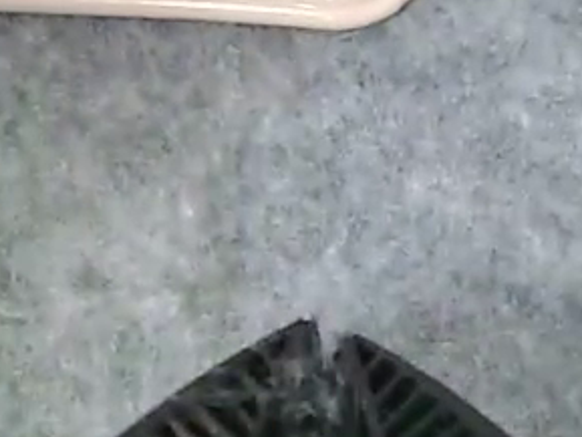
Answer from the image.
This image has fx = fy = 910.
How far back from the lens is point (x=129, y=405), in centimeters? 16.2
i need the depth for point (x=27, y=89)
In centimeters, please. 18.1
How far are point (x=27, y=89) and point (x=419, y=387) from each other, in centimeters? 10.3
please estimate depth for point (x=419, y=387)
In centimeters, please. 11.9
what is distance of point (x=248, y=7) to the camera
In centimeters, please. 17.1
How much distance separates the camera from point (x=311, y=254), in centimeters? 16.3
